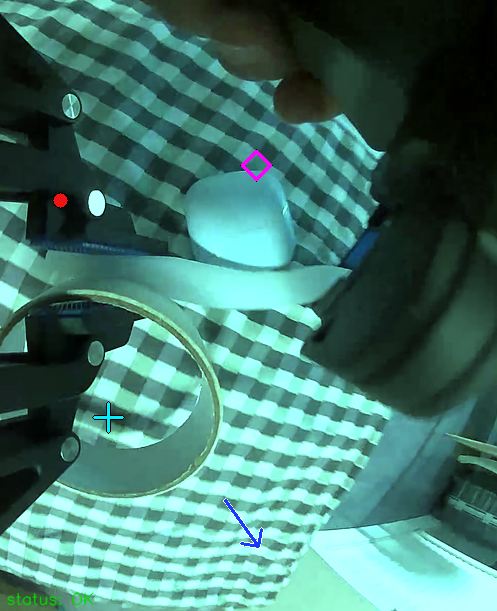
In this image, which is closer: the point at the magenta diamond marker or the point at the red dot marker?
The point at the red dot marker
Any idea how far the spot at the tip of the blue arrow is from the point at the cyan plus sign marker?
152 millimeters
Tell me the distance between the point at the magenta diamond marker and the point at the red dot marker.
115 millimeters
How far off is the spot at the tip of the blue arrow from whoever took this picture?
185 millimeters
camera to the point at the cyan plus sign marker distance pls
138 millimeters
